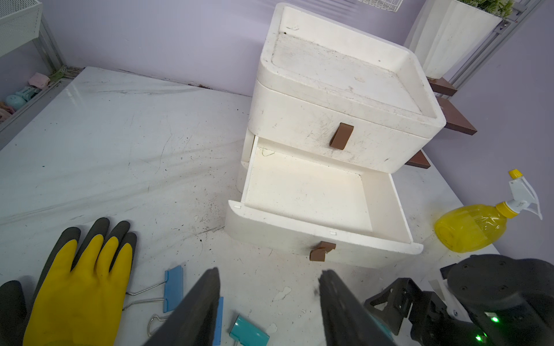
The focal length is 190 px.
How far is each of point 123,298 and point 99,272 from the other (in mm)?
47

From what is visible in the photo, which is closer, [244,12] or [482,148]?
[244,12]

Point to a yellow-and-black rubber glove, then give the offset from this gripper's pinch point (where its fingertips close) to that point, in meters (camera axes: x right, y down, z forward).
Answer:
[81, 285], offset (-0.245, 0.087, 0.152)

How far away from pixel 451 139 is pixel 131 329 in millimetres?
934

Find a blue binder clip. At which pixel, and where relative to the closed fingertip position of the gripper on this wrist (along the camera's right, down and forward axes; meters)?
(173,287), offset (-0.144, 0.110, 0.186)

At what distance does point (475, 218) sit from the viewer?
16.67 inches

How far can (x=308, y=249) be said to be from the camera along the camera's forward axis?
10.81 inches

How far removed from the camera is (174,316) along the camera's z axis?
6.5 centimetres

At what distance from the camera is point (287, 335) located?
0.290 metres

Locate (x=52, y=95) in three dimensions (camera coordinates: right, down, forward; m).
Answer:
(-0.520, -0.164, 0.456)

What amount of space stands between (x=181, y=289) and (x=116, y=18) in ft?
2.005

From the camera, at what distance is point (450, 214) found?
0.468 meters

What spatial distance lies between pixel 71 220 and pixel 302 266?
38.8cm

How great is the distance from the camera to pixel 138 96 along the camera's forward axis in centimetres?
51.5

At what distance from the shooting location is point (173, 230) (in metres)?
0.338

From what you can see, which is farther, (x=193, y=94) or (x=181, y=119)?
(x=193, y=94)

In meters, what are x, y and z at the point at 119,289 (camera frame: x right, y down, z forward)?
(-0.206, 0.150, 0.259)

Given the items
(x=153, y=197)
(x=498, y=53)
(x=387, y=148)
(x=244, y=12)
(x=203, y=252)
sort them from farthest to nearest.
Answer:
(x=498, y=53), (x=244, y=12), (x=153, y=197), (x=203, y=252), (x=387, y=148)

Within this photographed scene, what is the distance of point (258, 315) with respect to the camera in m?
0.295
